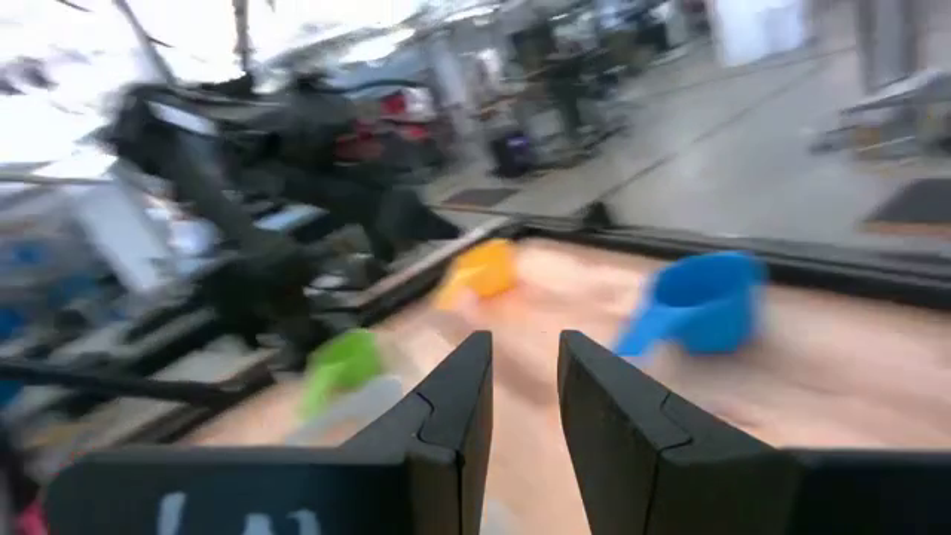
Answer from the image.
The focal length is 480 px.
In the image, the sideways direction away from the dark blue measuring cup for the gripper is left.
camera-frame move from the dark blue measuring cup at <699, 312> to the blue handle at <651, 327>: 3.1cm left, 1.1cm down and 0.7cm forward
